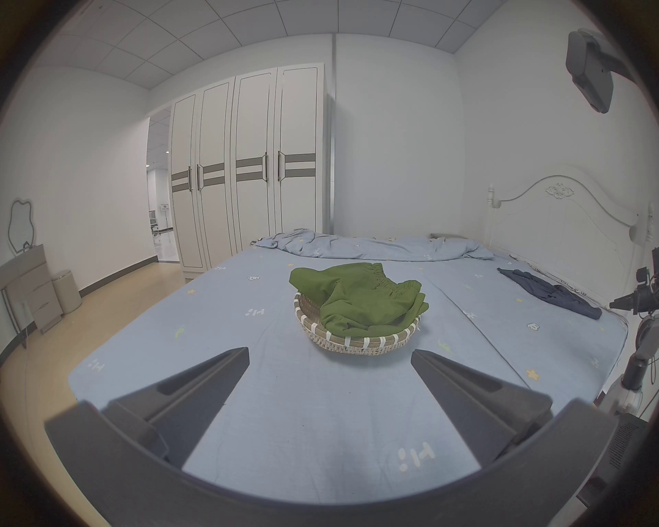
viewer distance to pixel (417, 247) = 0.97 m
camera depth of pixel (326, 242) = 1.05 m
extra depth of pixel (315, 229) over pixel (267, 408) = 1.22 m
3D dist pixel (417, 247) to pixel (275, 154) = 1.25 m
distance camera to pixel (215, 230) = 1.48 m
